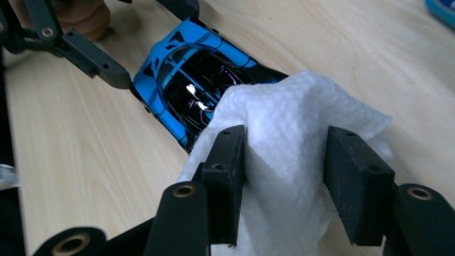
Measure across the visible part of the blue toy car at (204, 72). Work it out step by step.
Real size ~ 6.6 cm
Opposite edges: (155, 115), (235, 47)
Size in the image = sqrt((235 - 155)**2 + (115 - 47)**2) = 105 px
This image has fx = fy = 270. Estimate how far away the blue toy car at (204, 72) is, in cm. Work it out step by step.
Depth = focal length * real size / size in the image = 270 * 6.6 / 105 = 17.0 cm
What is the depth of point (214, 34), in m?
0.175
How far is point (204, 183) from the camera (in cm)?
6.7
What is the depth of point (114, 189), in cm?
18.1
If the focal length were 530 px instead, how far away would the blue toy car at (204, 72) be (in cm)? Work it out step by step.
Depth = focal length * real size / size in the image = 530 * 6.6 / 105 = 33.3 cm
